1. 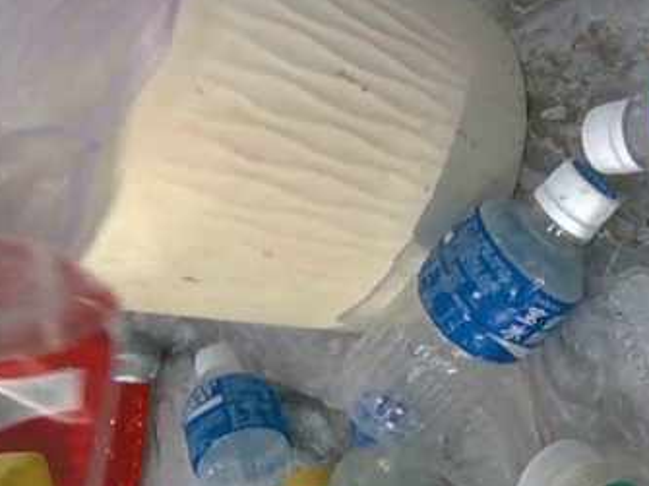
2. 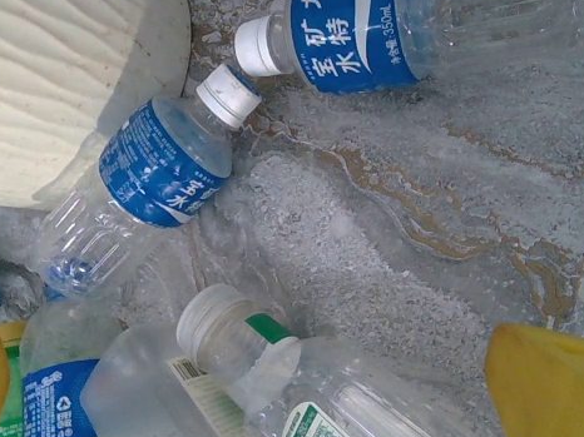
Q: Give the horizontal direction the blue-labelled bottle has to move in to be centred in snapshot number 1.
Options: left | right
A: left
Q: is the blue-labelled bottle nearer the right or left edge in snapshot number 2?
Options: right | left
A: left
